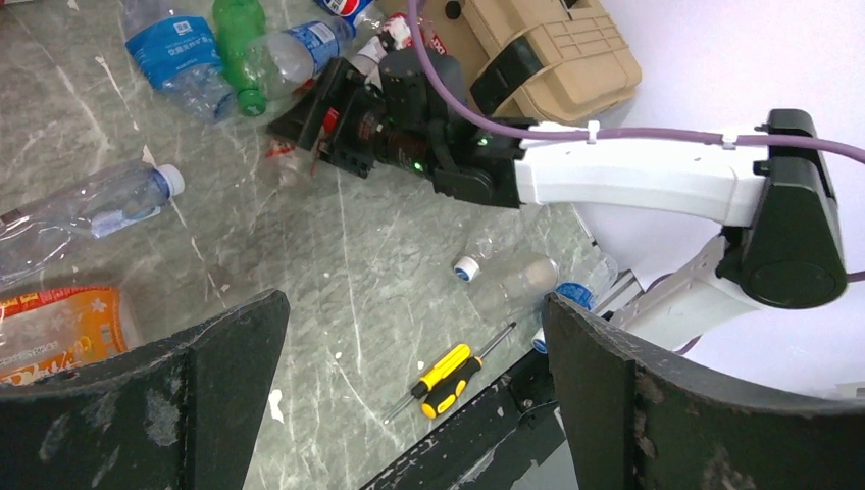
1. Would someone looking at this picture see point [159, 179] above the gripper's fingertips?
Yes.
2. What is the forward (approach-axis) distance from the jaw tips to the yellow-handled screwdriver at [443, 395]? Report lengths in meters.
0.112 meters along the approach axis.
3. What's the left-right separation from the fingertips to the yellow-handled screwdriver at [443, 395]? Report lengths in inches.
Maybe 0.7 inches right.
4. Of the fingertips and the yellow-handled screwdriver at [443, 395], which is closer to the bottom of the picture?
The yellow-handled screwdriver at [443, 395] is nearer the bottom of the picture than the fingertips.
